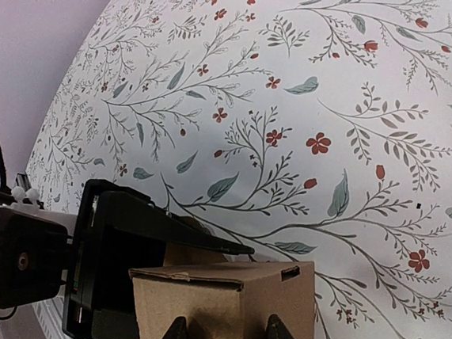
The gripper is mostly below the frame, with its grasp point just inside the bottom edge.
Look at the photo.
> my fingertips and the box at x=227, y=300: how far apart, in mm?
17 mm
